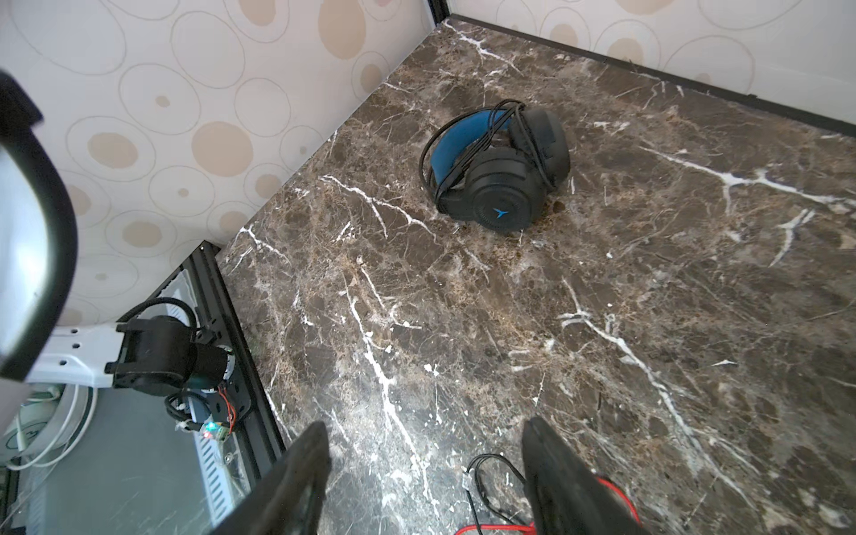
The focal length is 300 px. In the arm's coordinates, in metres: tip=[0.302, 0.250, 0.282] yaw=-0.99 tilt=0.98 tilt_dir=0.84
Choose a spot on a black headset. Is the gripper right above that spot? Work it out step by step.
Black headset: pixel (499, 184)
Where the gripper would land: (515, 427)
Offset right in the picture ≈ 0.024 m (measured in the arm's xy plane; from this camera angle, the point appears left of the landing spot)
Offset up in the picture ≈ 0.226 m
Picture right, in the arm's axes = (cos(yaw), sin(yaw)) = (cos(-0.99), sin(-0.99)) = (0.549, -0.836)
Picture up, in the arm's axes = (-sin(yaw), cos(yaw)) = (0.836, 0.549)
Move = offset right · picture right + offset up · picture up = 0.024 · (0.549, -0.836) + 0.226 · (0.836, 0.549) = (0.202, 0.104) m
New position = tip + move = (0.302, 0.250) + (0.202, 0.104) = (0.504, 0.354) m
Length of the move = √(0.202² + 0.104²) = 0.227 m
Lined up (within 0.02 m)? 0.227 ≥ 0.02, so no
